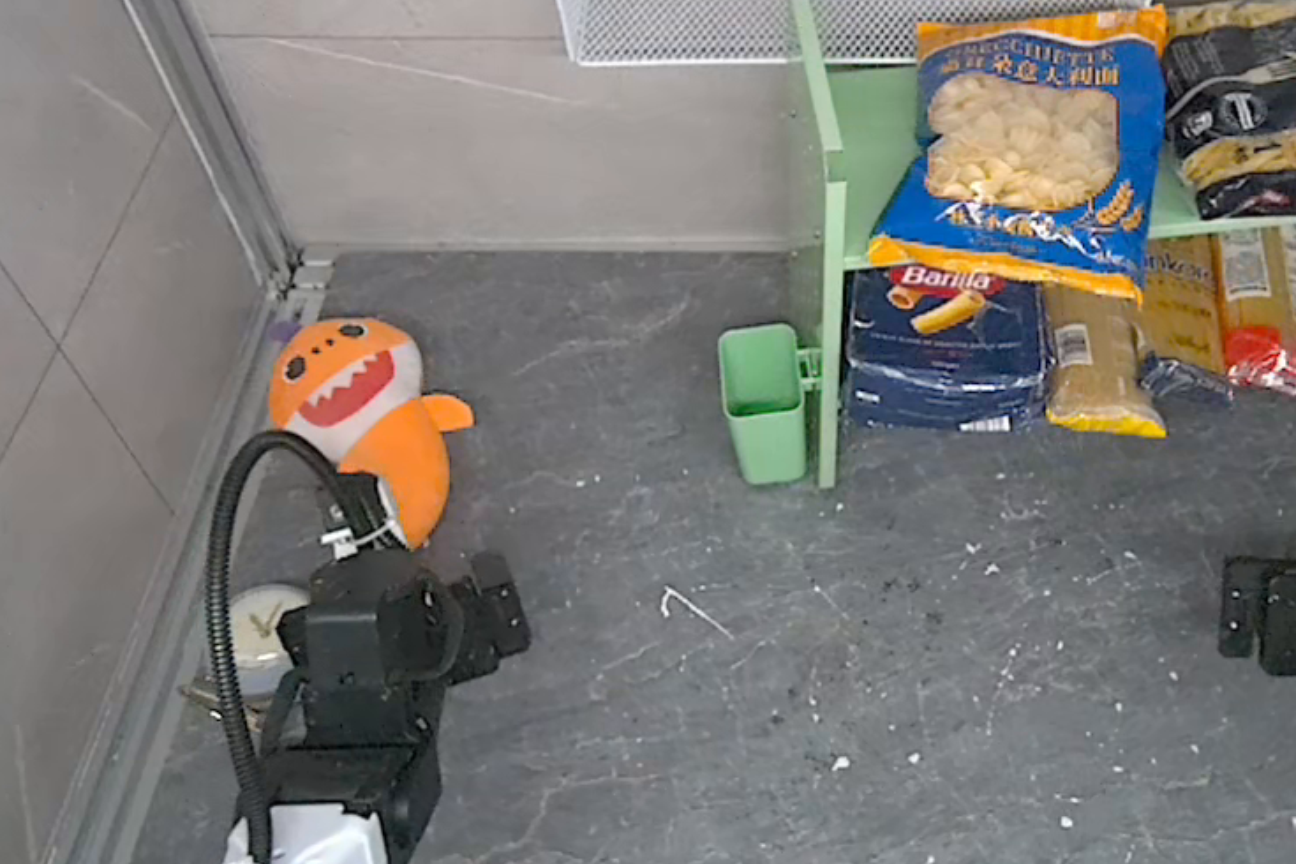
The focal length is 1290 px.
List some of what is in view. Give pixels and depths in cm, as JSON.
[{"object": "dark penne pasta bag", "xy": [1293, 101], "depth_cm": 85.7}, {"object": "blue orecchiette pasta bag", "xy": [1034, 154], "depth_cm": 82.5}, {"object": "yellow spaghetti bag", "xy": [1097, 335], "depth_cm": 96.1}, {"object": "blue Barilla rigatoni box", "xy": [923, 346], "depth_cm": 92.0}, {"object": "small green cup", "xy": [771, 372], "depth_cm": 103.2}]
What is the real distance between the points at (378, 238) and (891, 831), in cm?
77.0
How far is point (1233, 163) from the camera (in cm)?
83.6
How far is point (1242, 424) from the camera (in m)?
1.104
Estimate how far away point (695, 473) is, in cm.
106.8
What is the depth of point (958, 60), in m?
0.884
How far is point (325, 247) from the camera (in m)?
1.267
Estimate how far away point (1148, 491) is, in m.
1.065
